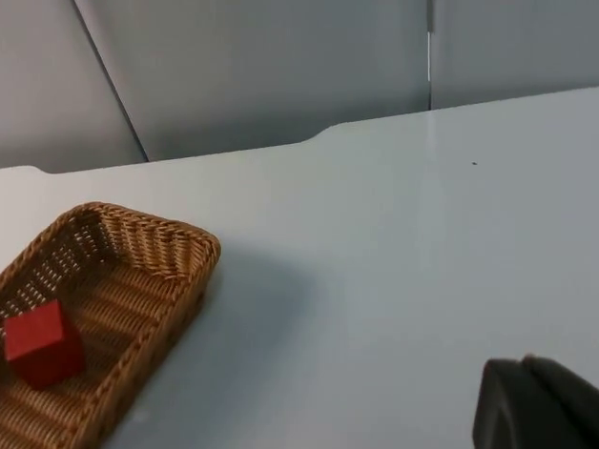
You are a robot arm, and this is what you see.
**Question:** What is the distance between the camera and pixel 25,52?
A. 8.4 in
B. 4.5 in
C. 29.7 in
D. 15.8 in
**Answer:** C.

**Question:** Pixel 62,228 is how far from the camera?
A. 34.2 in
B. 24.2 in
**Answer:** B.

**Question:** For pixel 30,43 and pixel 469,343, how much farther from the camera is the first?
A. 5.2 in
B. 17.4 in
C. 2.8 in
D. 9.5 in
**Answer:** D.

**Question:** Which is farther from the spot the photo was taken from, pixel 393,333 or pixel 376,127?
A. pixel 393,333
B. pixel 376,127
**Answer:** B.

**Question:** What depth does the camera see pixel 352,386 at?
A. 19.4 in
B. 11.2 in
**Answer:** A.

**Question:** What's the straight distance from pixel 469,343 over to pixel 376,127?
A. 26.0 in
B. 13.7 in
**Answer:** B.

